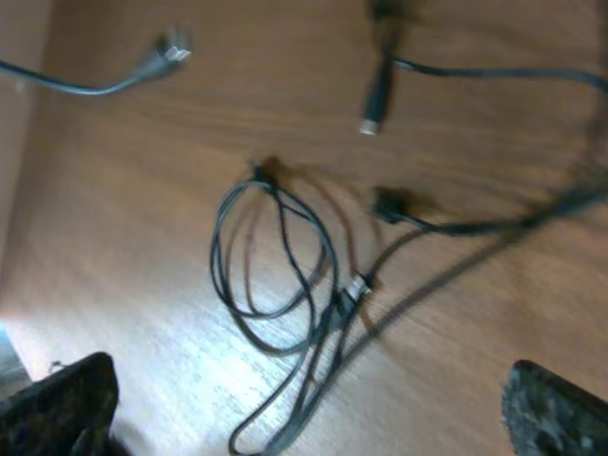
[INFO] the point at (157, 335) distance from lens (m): 0.375
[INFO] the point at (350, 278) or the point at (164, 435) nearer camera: point at (350, 278)
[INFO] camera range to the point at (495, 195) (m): 0.197
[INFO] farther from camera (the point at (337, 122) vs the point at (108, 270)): point at (108, 270)
